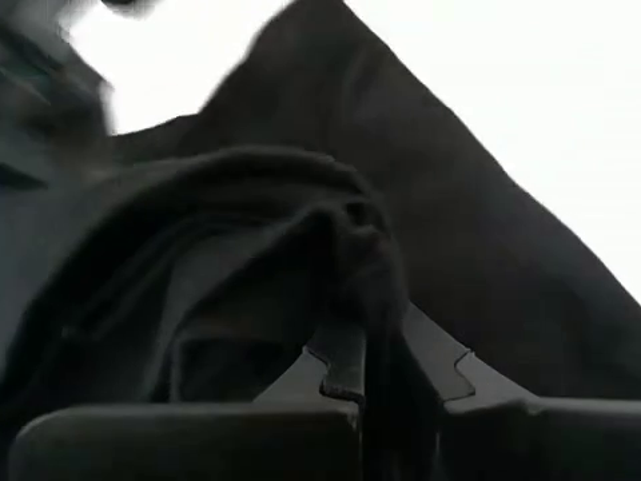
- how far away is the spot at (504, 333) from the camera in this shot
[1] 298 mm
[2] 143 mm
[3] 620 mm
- [2]
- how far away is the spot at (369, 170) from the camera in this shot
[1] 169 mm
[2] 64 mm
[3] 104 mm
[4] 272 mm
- [1]
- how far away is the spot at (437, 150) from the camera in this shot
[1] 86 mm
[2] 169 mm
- [2]
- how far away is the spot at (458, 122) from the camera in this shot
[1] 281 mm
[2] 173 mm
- [2]
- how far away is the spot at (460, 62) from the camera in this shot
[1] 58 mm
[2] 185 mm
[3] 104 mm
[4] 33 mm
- [2]
